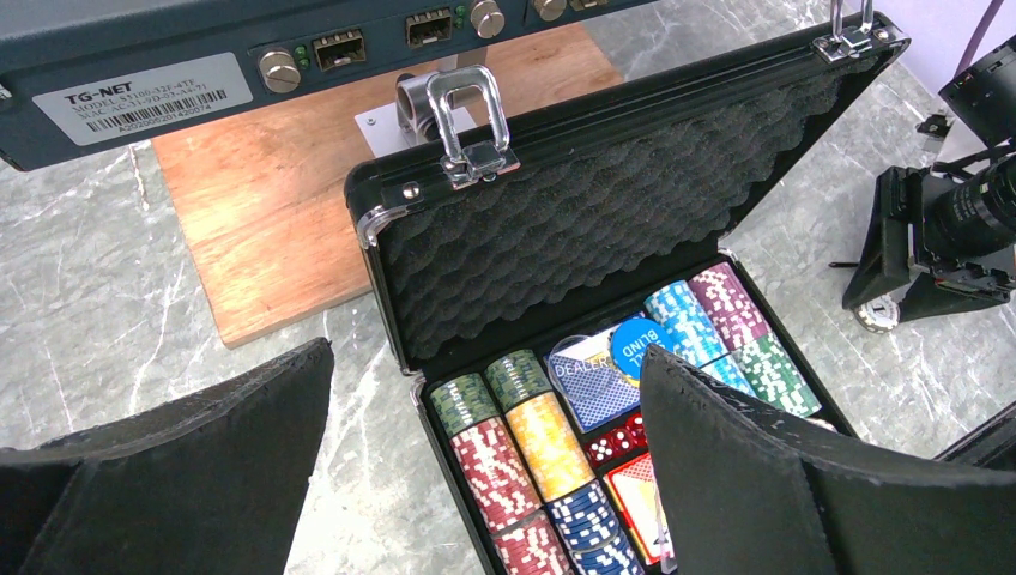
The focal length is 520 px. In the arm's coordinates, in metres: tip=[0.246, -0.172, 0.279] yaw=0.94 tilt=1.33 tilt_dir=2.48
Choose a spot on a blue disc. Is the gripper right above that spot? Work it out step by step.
Blue disc: at (633, 342)
Going straight down, the gripper lands at: (452, 458)
Offset right in the image: about 0.134 m
Offset up in the image: about 0.088 m
Image right, in the arm's axes = (cos(yaw), sin(yaw)) = (cos(0.94), sin(0.94)) = (0.590, 0.808)
Image up, in the arm's axes = (-sin(yaw), cos(yaw)) = (-0.808, 0.590)
Move = offset right * image right + offset up * image up = 0.134 * (0.590, 0.808) + 0.088 * (-0.808, 0.590) = (0.008, 0.160) m
New position = tip + move = (0.246, -0.172) + (0.008, 0.160) = (0.254, -0.012) m
Length of the move = sqrt(0.008^2 + 0.160^2) = 0.160 m
Lined up (within 0.02 m)? 0.160 >= 0.02, so no
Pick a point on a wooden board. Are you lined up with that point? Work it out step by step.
Wooden board: at (276, 204)
Going straight down, the gripper lands at: (452, 458)
Offset right in the image: about -0.162 m
Offset up in the image: about 0.205 m
Image right, in the arm's axes = (cos(yaw), sin(yaw)) = (cos(0.94), sin(0.94)) = (0.590, 0.808)
Image up, in the arm's axes = (-sin(yaw), cos(yaw)) = (-0.808, 0.590)
Move = offset right * image right + offset up * image up = -0.162 * (0.590, 0.808) + 0.205 * (-0.808, 0.590) = (-0.261, -0.010) m
New position = tip + move = (0.246, -0.172) + (-0.261, -0.010) = (-0.015, -0.182) m
Length of the move = sqrt((-0.261)^2 + (-0.010)^2) = 0.261 m
Lined up (within 0.02 m)? 0.261 >= 0.02, so no
